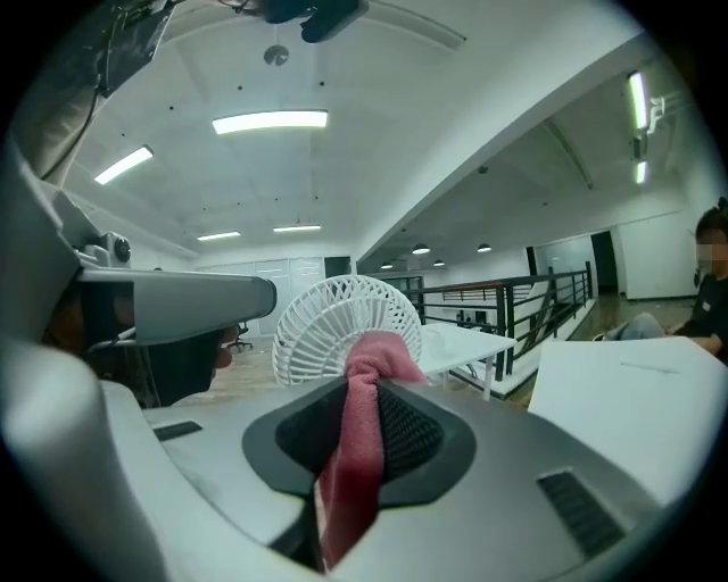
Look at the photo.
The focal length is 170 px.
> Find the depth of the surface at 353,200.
approximately 440.7 cm
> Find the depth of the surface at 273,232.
approximately 481.5 cm
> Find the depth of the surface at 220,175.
approximately 247.8 cm
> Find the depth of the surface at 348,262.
approximately 563.5 cm
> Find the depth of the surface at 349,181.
approximately 358.3 cm
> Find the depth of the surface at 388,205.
approximately 294.8 cm
